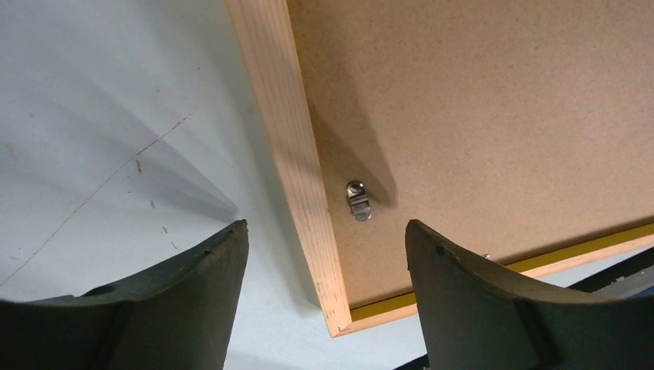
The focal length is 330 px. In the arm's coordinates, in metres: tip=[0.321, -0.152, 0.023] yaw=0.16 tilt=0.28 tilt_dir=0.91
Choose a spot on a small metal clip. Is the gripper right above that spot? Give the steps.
Small metal clip: pixel (359, 202)
Going straight down, the gripper lands at: (325, 227)
Offset right in the picture ≈ 0.018 m
Offset up in the picture ≈ 0.004 m
Picture right, in the arm's axes = (cos(yaw), sin(yaw)) = (cos(0.16), sin(0.16)) = (0.987, 0.159)
Picture up, in the arm's axes = (-sin(yaw), cos(yaw)) = (-0.159, 0.987)
Move = offset right × picture right + offset up × picture up = 0.018 × (0.987, 0.159) + 0.004 × (-0.159, 0.987) = (0.017, 0.007) m
New position = tip + move = (0.321, -0.152) + (0.017, 0.007) = (0.338, -0.145) m
Distance to move = √(0.017² + 0.007²) = 0.018 m
Lined up (within 0.02 m)? 0.018 < 0.02, so yes
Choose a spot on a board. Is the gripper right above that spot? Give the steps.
Board: pixel (478, 116)
Going straight down, the gripper lands at: (325, 227)
Offset right in the picture ≈ 0.068 m
Offset up in the picture ≈ 0.044 m
Picture right, in the arm's axes = (cos(yaw), sin(yaw)) = (cos(0.16), sin(0.16)) = (0.987, 0.159)
Picture up, in the arm's axes = (-sin(yaw), cos(yaw)) = (-0.159, 0.987)
Move = offset right × picture right + offset up × picture up = 0.068 × (0.987, 0.159) + 0.044 × (-0.159, 0.987) = (0.060, 0.054) m
New position = tip + move = (0.321, -0.152) + (0.060, 0.054) = (0.381, -0.098) m
Distance to move = √(0.060² + 0.054²) = 0.081 m
Lined up (within 0.02 m)? 0.081 ≥ 0.02, so no
